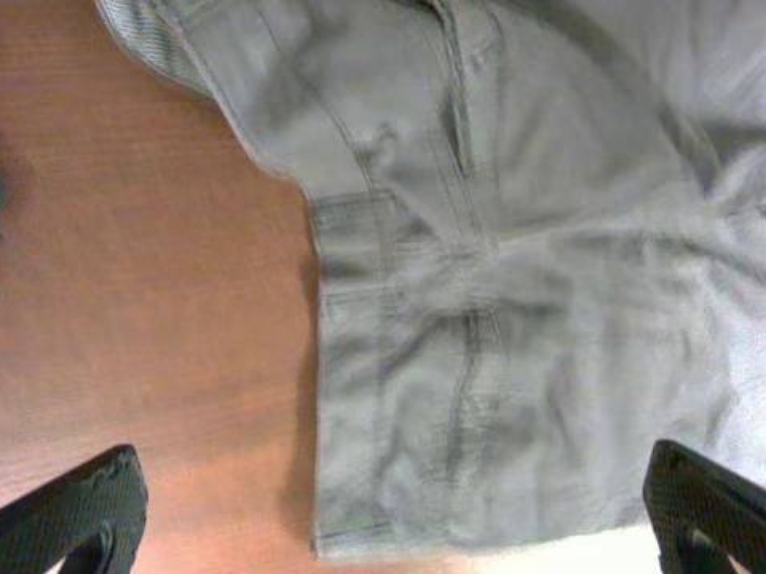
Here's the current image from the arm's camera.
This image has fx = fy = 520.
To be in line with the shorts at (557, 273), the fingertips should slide 107 mm to the right.
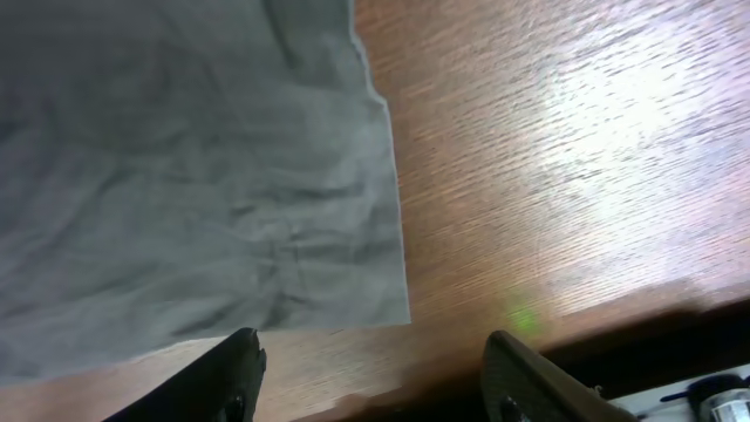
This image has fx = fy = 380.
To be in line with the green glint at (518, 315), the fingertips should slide 77 mm to the right.
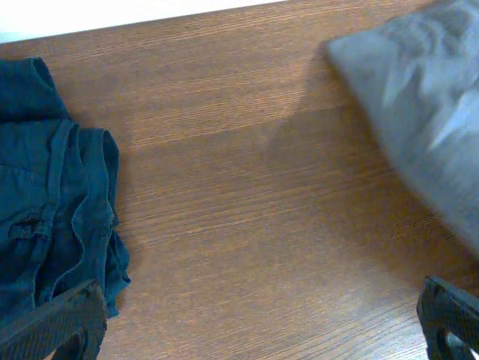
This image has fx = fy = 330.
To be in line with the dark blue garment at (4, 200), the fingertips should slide 235 mm to the left.
